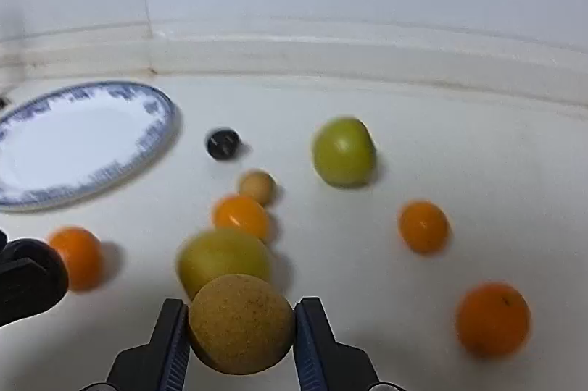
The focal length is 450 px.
Straight-line distance, the green fruit @ <344, 151> to the blue-rimmed plate @ <72, 144>: 26 centimetres.
A gripper closing on the green fruit @ <344, 151> needs an opening of about 5 centimetres.
Between the yellow-brown fruit @ <242, 334> and the green fruit @ <344, 151>, the one that comes first in depth is the yellow-brown fruit.
